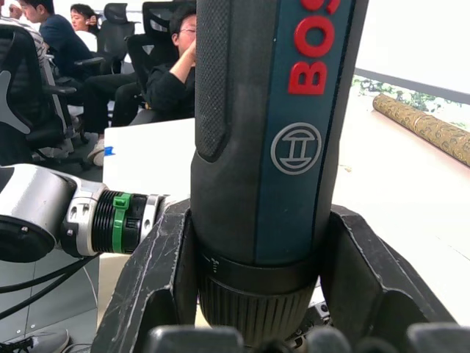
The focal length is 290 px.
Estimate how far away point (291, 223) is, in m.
0.066
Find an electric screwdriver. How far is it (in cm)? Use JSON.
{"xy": [276, 59], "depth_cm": 5.5}
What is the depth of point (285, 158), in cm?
6.1
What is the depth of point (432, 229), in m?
0.348
